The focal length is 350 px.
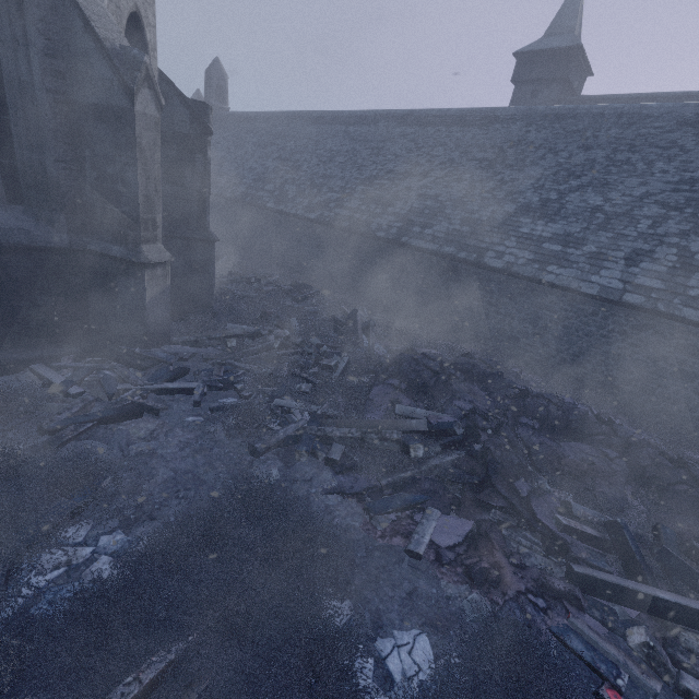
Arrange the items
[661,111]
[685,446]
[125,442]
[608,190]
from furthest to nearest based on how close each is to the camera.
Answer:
1. [661,111]
2. [608,190]
3. [685,446]
4. [125,442]

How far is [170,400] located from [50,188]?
4083 mm

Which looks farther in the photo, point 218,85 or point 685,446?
point 218,85

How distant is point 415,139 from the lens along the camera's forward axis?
57.6 feet

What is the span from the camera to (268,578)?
3633mm

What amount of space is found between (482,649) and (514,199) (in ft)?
42.7

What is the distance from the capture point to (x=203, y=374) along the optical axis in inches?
281

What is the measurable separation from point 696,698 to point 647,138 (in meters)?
15.2

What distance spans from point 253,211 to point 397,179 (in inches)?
333

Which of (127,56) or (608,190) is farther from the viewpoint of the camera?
(608,190)

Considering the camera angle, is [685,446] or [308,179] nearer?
[685,446]

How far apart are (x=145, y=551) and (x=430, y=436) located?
14.8 feet

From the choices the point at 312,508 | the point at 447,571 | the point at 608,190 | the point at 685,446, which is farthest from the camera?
the point at 608,190

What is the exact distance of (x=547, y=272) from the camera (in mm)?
10273

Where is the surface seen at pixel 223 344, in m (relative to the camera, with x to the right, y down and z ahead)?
(-2.99, -0.12, 8.27)

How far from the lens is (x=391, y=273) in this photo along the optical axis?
14.0 metres

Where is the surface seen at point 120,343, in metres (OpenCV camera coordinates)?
(-4.58, -0.12, 7.00)

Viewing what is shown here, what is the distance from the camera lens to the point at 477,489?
5340 millimetres

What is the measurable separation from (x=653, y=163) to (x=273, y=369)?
1350 centimetres

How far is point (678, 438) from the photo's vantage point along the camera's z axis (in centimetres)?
812

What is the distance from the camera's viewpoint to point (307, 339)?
9.85m

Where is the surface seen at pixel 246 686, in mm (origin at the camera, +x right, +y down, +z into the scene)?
(-852, 2781, 2885)

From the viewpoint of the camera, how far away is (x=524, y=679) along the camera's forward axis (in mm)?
3203
